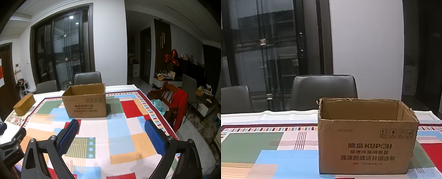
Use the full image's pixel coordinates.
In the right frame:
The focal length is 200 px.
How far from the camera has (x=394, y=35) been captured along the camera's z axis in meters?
1.52

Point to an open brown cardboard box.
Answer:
[367, 139]

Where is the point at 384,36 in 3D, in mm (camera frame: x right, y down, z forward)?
(438, -445, 1519)

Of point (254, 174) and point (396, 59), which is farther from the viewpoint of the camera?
point (396, 59)

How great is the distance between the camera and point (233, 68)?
5.425 feet

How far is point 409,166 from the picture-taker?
480 mm

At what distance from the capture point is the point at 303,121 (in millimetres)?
763

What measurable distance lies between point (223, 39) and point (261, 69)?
0.48m

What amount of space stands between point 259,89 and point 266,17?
676mm

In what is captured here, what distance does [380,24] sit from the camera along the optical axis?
1494 millimetres

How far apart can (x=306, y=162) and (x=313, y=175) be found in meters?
0.06

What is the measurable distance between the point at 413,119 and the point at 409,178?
5.81 inches

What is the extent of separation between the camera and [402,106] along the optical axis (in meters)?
0.52

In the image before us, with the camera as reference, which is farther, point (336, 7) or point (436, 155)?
point (336, 7)

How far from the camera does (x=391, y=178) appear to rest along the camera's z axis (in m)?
0.43

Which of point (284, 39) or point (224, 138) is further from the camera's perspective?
point (284, 39)

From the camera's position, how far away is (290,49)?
5.410 ft

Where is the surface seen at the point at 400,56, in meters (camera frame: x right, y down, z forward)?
(0.579, -0.300, 1.559)
